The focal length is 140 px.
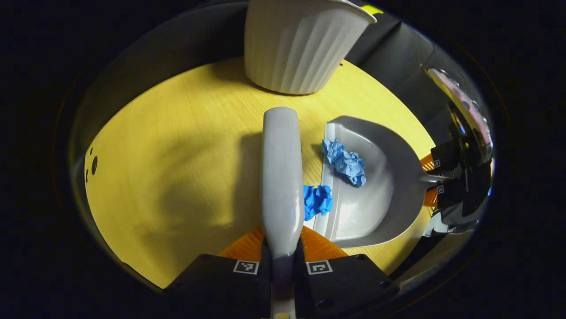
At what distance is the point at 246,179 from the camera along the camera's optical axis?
6.37 inches

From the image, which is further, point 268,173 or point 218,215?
point 218,215

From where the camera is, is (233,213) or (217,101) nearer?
(233,213)

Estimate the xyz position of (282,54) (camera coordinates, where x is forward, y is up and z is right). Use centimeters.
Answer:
(12.8, 15.1, 0.0)

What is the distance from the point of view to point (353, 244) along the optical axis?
131 mm

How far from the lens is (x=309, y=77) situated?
0.169 metres

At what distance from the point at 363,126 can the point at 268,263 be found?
240 mm

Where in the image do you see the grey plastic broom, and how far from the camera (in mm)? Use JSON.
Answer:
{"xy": [281, 177], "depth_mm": 106}

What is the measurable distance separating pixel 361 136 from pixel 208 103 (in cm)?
26.4

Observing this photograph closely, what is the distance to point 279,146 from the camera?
0.375ft

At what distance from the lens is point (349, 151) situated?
0.201m

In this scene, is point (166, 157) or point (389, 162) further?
point (389, 162)

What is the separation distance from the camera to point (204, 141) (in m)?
0.167

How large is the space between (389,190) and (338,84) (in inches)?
11.11

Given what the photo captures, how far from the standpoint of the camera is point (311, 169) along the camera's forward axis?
184 mm

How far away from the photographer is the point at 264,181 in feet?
0.346

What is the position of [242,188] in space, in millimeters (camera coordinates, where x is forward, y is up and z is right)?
(157, -35, -46)

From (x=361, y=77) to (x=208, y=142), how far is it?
0.489 metres
